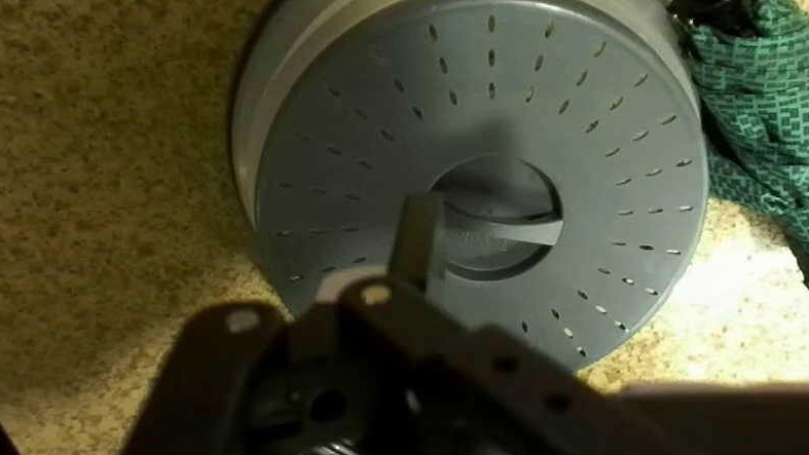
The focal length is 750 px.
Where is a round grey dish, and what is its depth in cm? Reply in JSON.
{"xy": [486, 87], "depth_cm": 32.0}
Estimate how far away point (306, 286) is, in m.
0.35
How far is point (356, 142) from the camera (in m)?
0.32
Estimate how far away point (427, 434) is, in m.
0.10
